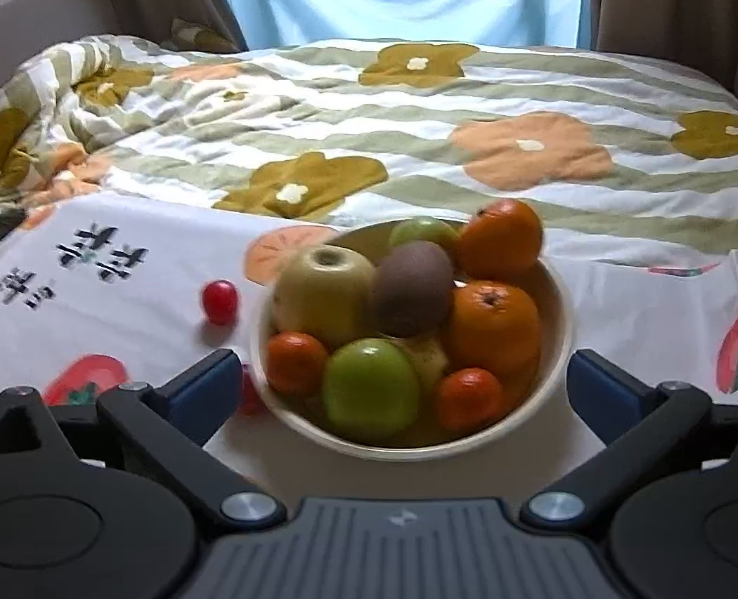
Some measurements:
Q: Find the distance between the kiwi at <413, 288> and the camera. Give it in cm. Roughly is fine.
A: 28 cm.
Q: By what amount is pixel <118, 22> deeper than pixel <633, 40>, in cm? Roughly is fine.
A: Approximately 41 cm.
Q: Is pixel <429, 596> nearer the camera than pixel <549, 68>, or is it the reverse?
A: Should be pixel <429, 596>.
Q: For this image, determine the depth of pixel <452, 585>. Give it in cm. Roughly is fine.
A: Approximately 5 cm.
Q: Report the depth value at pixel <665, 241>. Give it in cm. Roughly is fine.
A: I'd say 62 cm.
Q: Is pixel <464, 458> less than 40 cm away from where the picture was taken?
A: Yes
